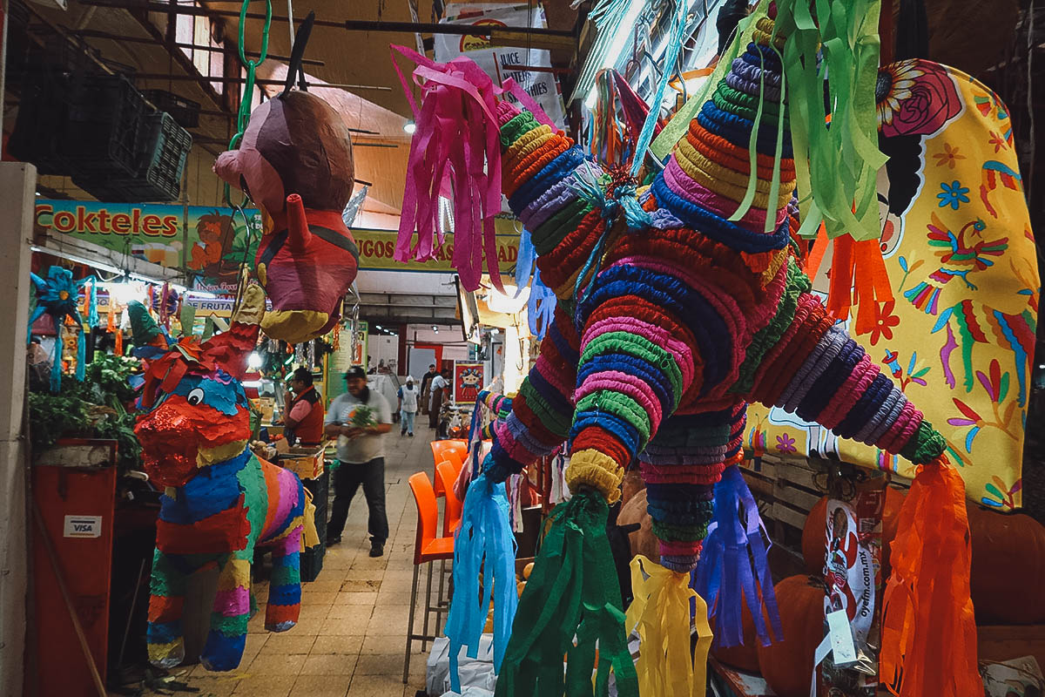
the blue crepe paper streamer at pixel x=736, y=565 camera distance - 1.41 meters.
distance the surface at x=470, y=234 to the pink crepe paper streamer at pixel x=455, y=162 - 0.11 meters.
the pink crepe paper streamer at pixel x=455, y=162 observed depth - 1.24 meters.
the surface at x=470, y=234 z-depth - 1.27 meters.
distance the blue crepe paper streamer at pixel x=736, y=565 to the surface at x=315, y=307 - 0.88 meters.
